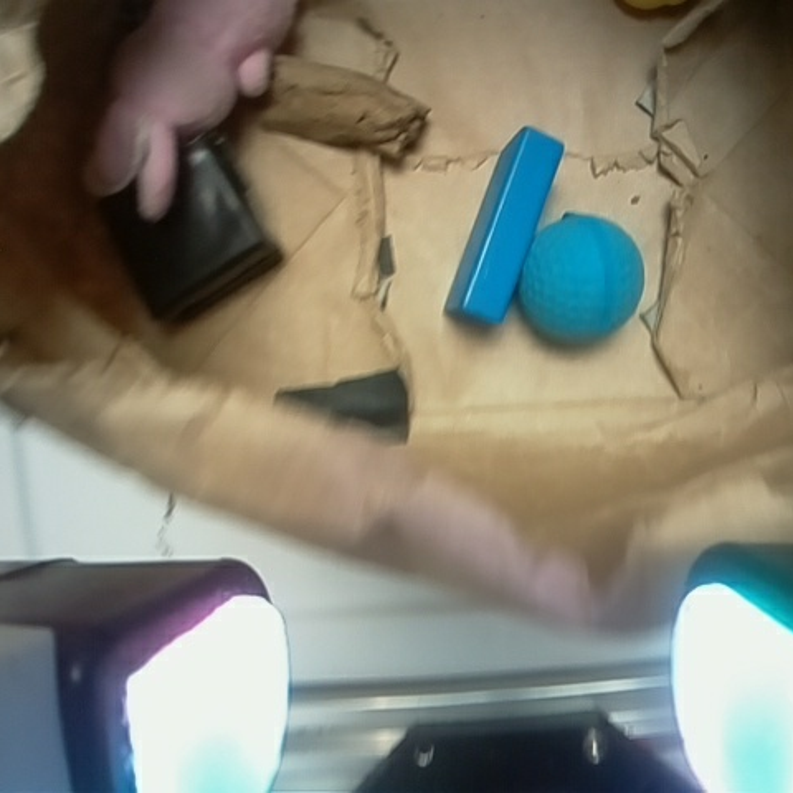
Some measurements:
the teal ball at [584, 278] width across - 4 cm
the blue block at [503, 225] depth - 17 cm
